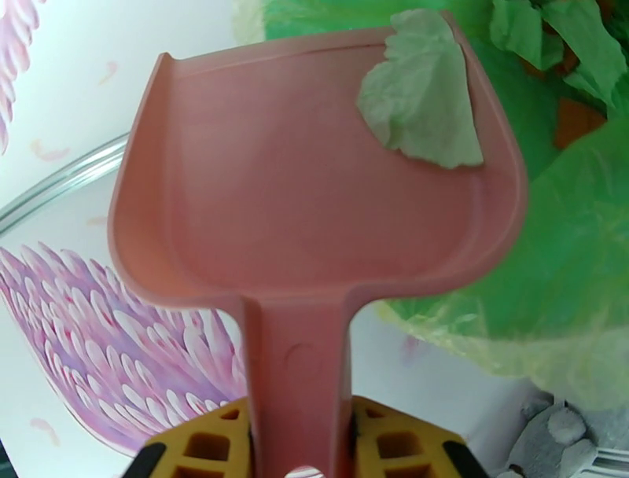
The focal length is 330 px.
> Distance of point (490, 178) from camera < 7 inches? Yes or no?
Yes.
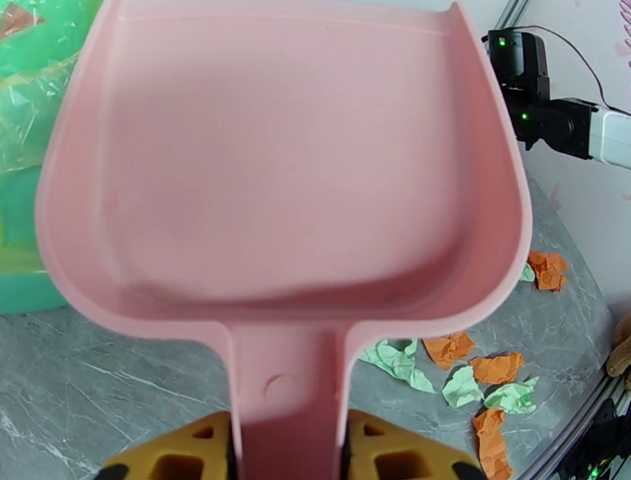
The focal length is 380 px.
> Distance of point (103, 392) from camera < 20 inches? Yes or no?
Yes.
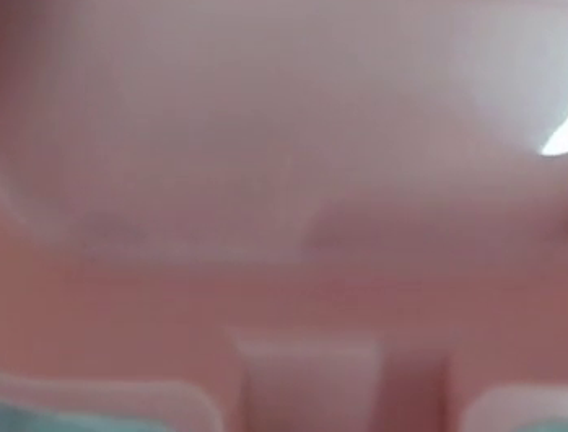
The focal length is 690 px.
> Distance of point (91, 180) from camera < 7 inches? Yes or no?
Yes.
